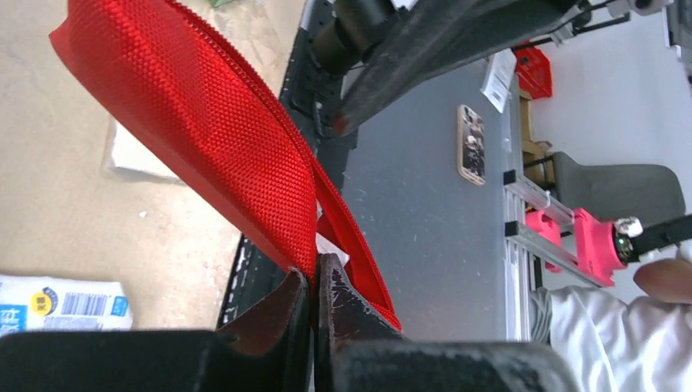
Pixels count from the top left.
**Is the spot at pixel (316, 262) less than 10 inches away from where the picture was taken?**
Yep.

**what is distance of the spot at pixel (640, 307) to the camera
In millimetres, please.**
892 millimetres.

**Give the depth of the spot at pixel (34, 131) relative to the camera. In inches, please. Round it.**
12 inches.

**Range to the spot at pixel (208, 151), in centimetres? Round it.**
10 centimetres.

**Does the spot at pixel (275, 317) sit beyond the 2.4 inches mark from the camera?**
Yep.

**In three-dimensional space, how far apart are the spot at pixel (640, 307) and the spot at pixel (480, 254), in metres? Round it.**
0.51 metres.

